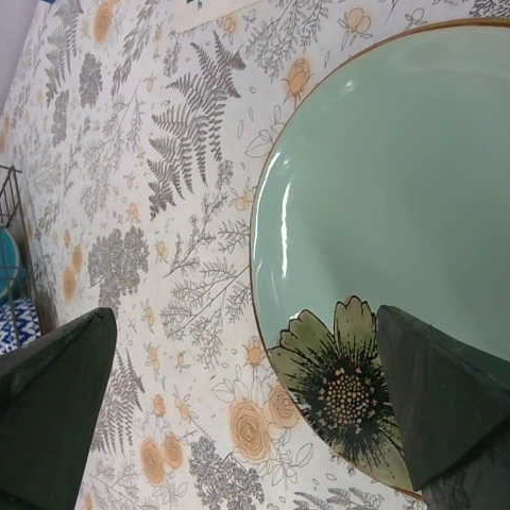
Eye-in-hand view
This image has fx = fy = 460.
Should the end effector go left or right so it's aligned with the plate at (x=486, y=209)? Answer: Relative to my fingers, the plate at (x=486, y=209) is on my right.
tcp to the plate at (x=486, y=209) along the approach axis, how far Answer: The forward offset of the plate at (x=486, y=209) from the gripper's fingertips along the gripper's pointing direction is 2.3in.
